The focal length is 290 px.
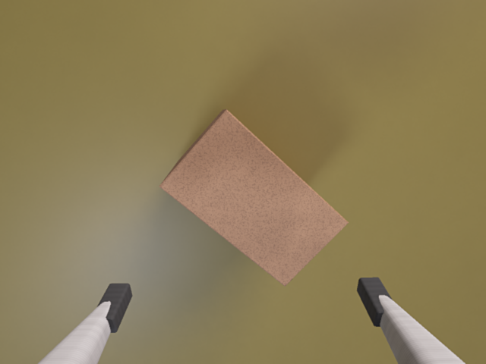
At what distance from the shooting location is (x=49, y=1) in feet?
0.76

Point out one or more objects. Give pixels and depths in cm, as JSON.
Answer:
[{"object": "box", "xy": [252, 199], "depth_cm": 18.6}]

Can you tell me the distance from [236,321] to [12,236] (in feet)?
0.77

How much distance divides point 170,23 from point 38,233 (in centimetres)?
22.6

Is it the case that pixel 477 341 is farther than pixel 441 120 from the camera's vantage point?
Yes

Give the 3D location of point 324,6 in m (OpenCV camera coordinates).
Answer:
(0.070, -0.151, 0.252)

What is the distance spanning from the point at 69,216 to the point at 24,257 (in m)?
0.06

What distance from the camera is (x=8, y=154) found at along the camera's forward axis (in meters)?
0.26

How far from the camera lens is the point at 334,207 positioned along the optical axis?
0.30 meters

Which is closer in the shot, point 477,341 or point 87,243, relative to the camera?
point 87,243

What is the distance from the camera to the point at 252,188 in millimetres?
185

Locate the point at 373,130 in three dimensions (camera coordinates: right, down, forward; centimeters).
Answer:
(12.5, -5.0, 28.2)

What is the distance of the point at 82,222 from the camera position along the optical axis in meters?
0.28

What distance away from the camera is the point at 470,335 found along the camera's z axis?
353mm

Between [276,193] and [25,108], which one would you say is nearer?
[276,193]

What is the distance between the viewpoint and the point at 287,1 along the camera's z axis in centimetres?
24.8

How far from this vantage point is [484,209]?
313mm

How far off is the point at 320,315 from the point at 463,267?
17.0 cm
